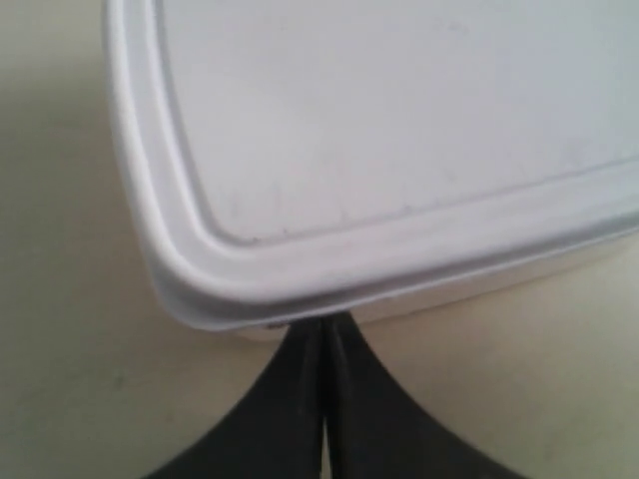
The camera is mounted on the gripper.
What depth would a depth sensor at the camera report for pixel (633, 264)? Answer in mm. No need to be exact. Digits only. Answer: 175
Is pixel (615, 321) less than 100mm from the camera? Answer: no
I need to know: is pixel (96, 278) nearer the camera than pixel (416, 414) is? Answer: no
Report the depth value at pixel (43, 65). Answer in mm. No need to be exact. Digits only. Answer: 202
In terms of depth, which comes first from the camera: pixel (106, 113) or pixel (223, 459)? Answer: pixel (223, 459)
